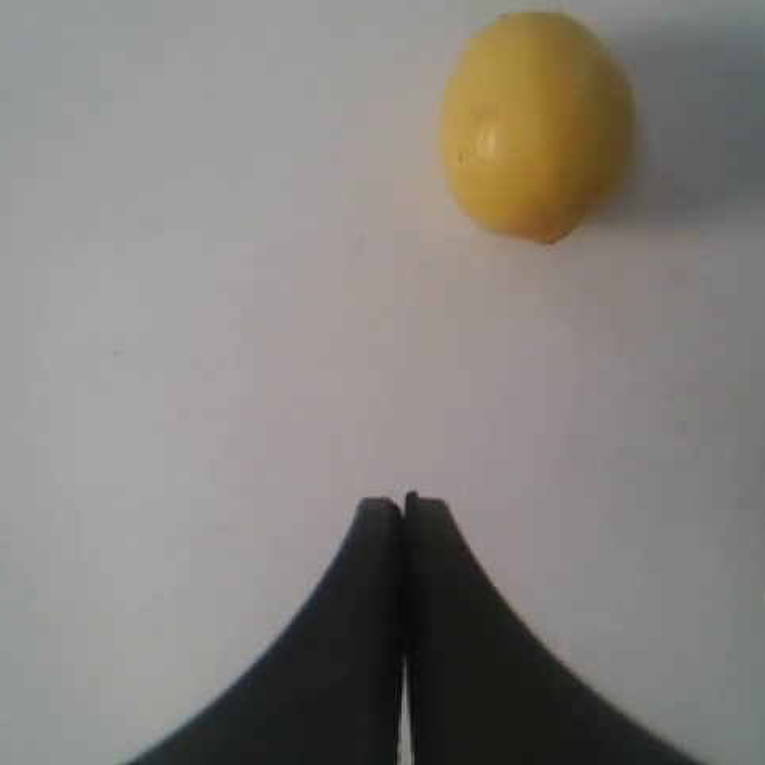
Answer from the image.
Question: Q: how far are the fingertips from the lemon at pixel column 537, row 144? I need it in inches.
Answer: 5.4

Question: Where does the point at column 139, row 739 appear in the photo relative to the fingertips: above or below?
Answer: below

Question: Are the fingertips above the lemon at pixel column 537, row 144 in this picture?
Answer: no

